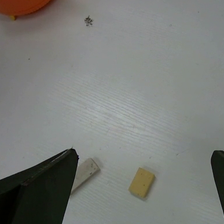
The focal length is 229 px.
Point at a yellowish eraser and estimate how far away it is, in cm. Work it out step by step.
Pixel: (142, 182)
Edge pixels: (135, 196), (148, 169)
Apparent span = √((148 − 135)² + (196 − 169)²) = 30 px
True span ≈ 3.7 cm
Depth = focal length × true span ÷ apparent span = 229 × 3.7 ÷ 30 = 28.2 cm
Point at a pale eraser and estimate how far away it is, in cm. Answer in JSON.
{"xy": [84, 172], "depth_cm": 29.3}
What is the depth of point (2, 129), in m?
0.335
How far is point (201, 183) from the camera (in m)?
0.287
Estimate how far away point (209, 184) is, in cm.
28.6
